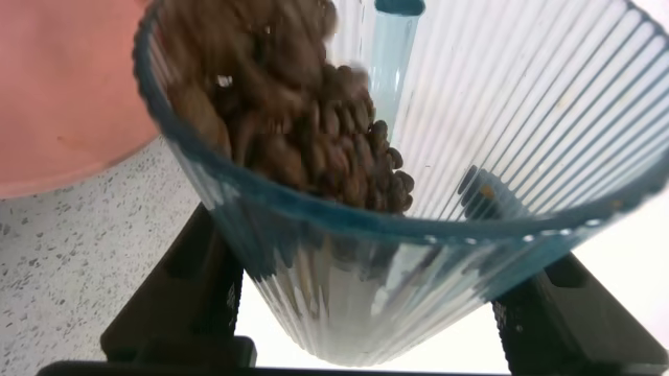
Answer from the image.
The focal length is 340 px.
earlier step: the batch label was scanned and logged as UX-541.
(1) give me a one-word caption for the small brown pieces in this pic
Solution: beans
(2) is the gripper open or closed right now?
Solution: it's open, with its two black fingers spread apart.
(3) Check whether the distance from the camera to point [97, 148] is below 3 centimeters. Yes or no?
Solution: no
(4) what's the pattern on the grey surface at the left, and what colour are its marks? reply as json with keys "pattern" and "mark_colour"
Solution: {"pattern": "speckled", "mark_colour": "dark"}
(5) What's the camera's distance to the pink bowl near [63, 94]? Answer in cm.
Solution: 9.0
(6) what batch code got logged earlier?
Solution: it was UX-541
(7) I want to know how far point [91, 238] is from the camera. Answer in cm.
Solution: 18.8
